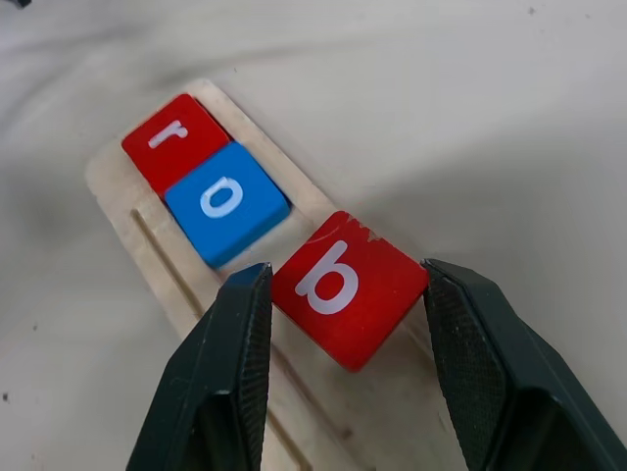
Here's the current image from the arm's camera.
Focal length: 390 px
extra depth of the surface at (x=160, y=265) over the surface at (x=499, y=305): 2.2 inches
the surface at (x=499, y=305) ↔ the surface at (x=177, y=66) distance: 6.2 inches
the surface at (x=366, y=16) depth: 6.1 inches
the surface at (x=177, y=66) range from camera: 6.5 inches
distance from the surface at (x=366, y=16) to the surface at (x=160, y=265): 4.9 inches
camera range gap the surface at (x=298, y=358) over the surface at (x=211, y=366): 1.7 inches
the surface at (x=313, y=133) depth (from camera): 5.5 inches
